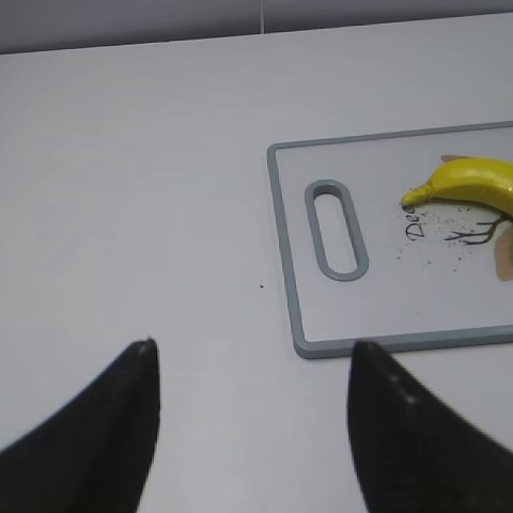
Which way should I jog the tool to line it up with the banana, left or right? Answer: Right
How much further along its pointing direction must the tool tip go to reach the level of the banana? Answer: Approximately 311 mm
